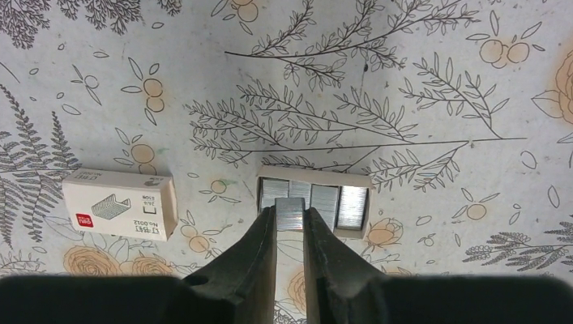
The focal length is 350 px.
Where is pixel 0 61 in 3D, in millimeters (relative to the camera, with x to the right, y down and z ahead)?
(-141, -49, 175)

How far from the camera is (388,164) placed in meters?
0.169

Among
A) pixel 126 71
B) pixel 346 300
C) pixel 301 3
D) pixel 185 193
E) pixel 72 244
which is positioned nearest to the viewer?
pixel 346 300

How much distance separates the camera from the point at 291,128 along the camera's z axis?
0.168 m

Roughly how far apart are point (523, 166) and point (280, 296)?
5.87 inches

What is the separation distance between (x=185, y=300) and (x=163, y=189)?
15.1 cm

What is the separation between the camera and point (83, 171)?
0.620 feet

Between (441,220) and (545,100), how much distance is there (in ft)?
0.234

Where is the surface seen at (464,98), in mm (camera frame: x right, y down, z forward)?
(78, -28, 151)

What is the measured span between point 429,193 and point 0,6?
0.220 metres

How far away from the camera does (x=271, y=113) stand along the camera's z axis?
0.167 m

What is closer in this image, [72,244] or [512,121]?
[512,121]

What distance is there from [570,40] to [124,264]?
0.842 ft

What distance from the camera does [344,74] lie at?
155mm

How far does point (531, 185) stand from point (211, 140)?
156 millimetres

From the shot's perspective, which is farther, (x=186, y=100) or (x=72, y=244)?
(x=72, y=244)

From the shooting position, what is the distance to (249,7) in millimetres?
149

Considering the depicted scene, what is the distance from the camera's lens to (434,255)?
18.6 centimetres

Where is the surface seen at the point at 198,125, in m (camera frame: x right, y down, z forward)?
(-0.043, -0.018, 0.174)

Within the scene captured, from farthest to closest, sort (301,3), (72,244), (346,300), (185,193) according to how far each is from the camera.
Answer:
(72,244) → (185,193) → (301,3) → (346,300)

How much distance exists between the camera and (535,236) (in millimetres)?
173

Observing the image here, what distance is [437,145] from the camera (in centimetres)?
16.2

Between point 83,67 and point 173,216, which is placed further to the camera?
point 173,216
